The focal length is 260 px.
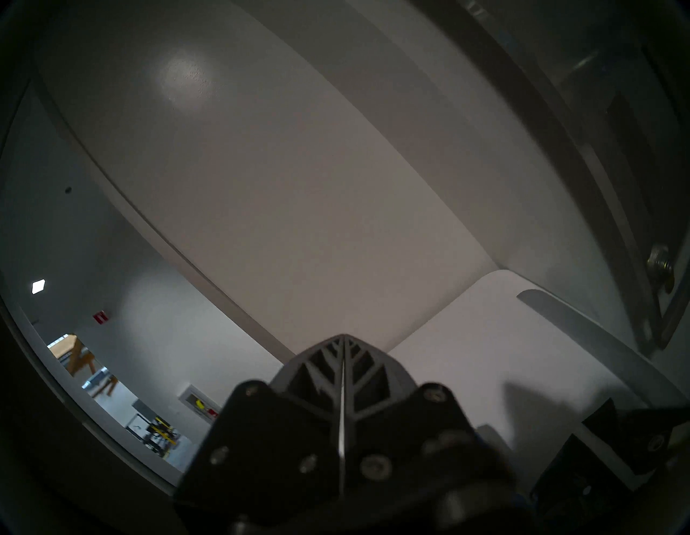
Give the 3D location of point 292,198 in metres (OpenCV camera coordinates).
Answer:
(-0.095, -0.130, 0.480)

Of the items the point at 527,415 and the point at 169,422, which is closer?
the point at 527,415

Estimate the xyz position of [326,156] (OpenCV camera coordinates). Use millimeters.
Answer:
(-32, -200, 457)

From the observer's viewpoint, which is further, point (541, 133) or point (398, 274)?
point (398, 274)

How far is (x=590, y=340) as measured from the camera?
9.02 inches

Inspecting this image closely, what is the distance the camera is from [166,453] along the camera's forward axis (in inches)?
170.48

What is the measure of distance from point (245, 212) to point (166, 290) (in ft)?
7.637

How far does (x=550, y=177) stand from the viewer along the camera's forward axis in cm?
16.0

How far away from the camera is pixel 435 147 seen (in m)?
0.304

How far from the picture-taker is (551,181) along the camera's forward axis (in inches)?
6.40

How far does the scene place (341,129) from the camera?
444mm

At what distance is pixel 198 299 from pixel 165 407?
1.658m

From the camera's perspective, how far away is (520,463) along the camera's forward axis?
7.79 inches

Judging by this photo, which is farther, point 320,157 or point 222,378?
point 222,378

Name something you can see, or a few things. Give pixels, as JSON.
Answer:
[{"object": "round lock", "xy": [660, 265]}]

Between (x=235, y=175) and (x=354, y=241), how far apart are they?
257mm

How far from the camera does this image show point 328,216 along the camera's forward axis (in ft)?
1.597

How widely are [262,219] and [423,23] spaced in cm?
41.5
